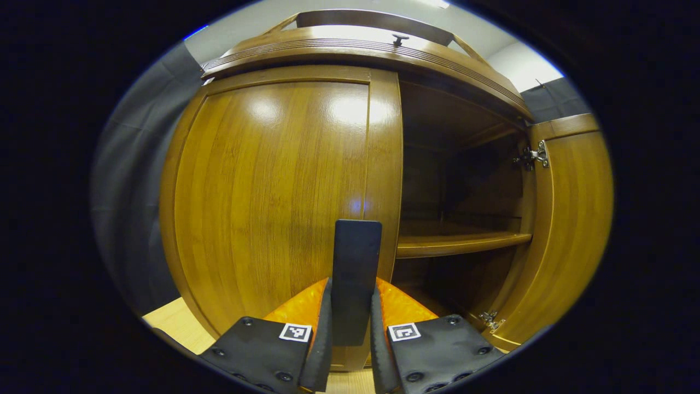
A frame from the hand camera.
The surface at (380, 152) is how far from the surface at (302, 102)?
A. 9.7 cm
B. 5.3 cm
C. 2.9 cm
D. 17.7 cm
A. 9.7 cm

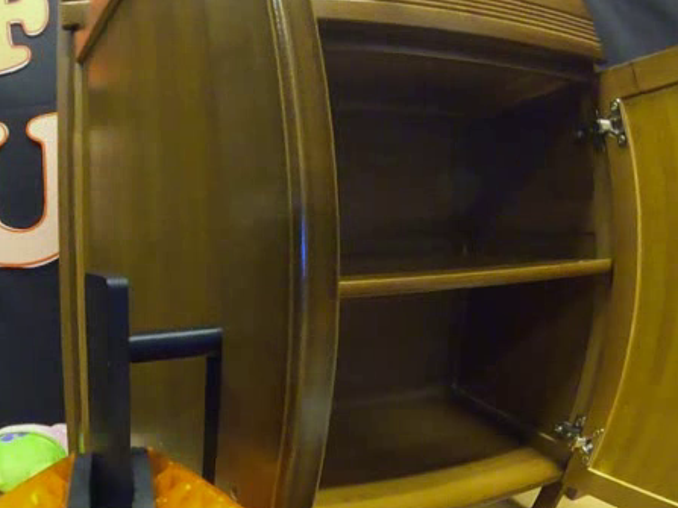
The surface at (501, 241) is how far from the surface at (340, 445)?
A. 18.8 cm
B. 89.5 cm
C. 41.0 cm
C. 41.0 cm

